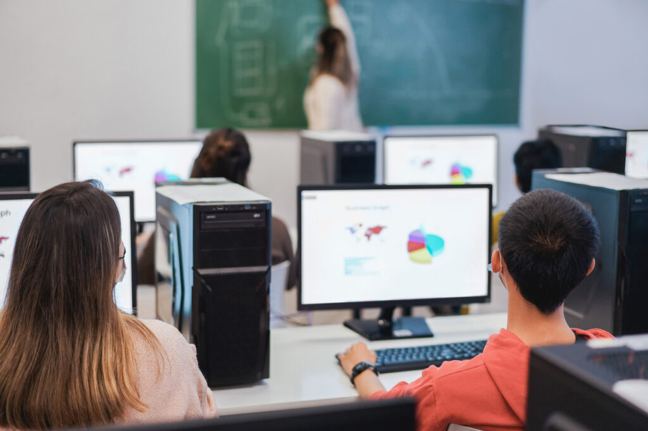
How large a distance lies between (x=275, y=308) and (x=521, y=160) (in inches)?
52.5

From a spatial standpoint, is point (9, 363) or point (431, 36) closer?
point (9, 363)

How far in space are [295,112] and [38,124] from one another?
1.52 meters

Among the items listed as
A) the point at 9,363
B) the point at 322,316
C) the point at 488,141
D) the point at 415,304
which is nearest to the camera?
the point at 9,363

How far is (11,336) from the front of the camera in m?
1.07

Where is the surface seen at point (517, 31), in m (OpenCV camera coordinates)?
(1.37, -1.30, 5.12)

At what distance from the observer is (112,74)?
416 centimetres

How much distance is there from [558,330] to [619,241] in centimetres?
69

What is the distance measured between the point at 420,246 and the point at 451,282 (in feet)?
0.47

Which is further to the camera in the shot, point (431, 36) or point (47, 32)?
point (431, 36)

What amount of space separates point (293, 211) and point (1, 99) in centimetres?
183

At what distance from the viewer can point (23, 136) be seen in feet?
13.3

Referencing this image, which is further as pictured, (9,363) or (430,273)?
(430,273)

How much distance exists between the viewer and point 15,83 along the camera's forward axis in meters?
3.98

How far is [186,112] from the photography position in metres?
4.35

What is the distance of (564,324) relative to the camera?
1272 millimetres

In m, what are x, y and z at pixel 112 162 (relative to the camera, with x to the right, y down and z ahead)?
(-0.93, -0.23, 3.19)

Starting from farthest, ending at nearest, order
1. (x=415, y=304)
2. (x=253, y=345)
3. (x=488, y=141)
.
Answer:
(x=488, y=141) > (x=415, y=304) > (x=253, y=345)

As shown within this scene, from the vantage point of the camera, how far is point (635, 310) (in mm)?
1876

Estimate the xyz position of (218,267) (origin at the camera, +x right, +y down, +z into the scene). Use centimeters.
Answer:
(-24, 12, 166)

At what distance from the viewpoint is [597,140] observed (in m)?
2.91

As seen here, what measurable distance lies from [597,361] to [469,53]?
15.6 ft

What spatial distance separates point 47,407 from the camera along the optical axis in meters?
1.03
